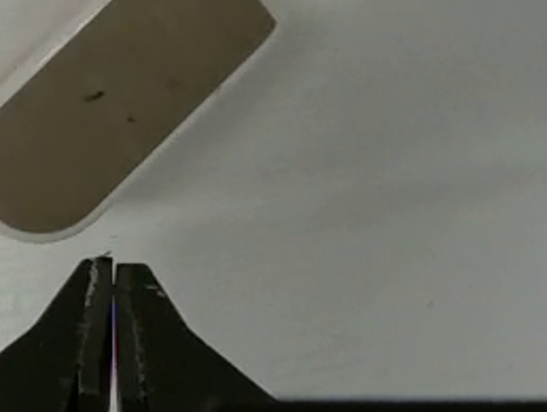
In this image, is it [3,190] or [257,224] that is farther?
[257,224]

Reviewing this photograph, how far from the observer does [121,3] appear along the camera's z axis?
134 millimetres

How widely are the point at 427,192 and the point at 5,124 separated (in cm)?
10.3

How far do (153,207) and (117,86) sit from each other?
0.050 meters

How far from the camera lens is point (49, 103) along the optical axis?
0.433 feet

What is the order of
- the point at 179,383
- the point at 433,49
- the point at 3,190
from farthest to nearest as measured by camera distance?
the point at 433,49 > the point at 3,190 > the point at 179,383

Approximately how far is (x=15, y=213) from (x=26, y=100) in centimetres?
1.9

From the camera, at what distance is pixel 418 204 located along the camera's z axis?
0.199 meters

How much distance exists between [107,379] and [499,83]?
127 mm

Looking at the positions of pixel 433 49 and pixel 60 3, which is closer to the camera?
pixel 60 3

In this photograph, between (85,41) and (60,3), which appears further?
(60,3)

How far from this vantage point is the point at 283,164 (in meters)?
0.186

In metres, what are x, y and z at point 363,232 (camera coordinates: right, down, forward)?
(0.020, 0.006, 0.197)

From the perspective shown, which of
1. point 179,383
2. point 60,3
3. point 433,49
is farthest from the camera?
point 433,49

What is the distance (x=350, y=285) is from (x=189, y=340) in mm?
100

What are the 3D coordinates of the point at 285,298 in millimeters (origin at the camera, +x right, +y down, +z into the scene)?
(2, 21, 197)

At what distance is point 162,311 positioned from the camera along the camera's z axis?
11.5cm

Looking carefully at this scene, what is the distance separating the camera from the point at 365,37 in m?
0.182

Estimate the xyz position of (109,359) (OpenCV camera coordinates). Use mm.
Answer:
(-20, 19, 101)

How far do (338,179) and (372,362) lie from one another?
0.156 ft

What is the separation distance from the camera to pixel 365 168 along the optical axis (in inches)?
7.56

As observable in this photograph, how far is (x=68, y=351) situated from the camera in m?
0.097

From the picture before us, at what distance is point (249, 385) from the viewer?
92 millimetres
